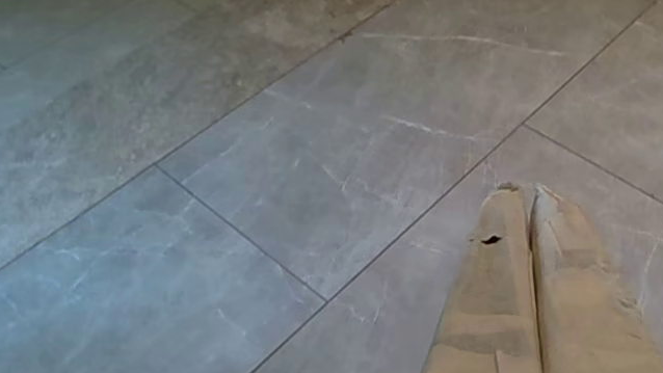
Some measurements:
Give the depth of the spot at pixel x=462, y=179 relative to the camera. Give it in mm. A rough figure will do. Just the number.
969
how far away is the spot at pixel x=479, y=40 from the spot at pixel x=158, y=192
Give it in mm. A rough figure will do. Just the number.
581
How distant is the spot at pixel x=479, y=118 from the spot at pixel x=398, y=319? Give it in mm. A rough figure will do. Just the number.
373
